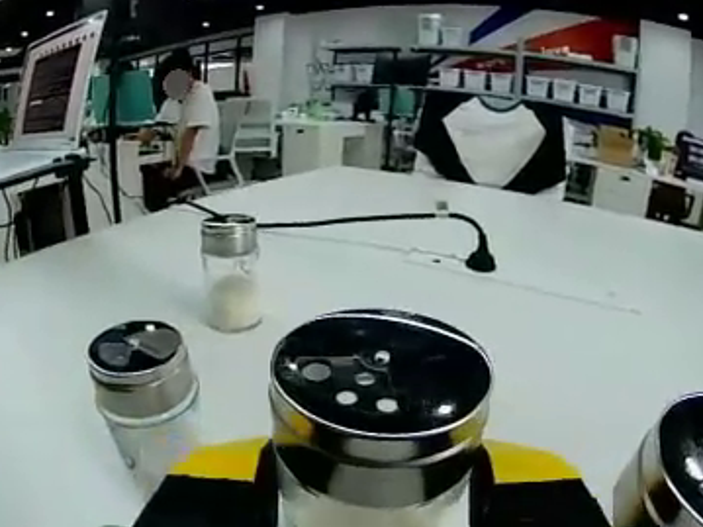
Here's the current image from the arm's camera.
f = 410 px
Prompt: Camera distance of the smaller shaker seen at (230, 273) (millimeters)?
Response: 305

Prompt: I'd like the distance from the camera to the white desk seen at (574, 328). In millimeters, please.
Response: 344

Prompt: Is the surface at (531, 24) nearer the camera than the surface at (300, 447), or is it the reverse?
Response: surface at (300, 447)

Prompt: The surface at (335, 437) or the surface at (566, 353), farther from camera?
Response: surface at (566, 353)

Prompt: What distance is the seasoning bottle seen at (374, 465) from the camera at (millimeters)?
Response: 76

Prompt: Does the surface at (361, 281) fall at a range of less than 300 mm from the camera?
Response: no

Prompt: What's the distance to the surface at (59, 253) from the camera position (millimeters)?
Response: 461

Prompt: How long would a straight line from the surface at (361, 281) to the smaller shaker seen at (230, 273) be (millimeters)?
Response: 163

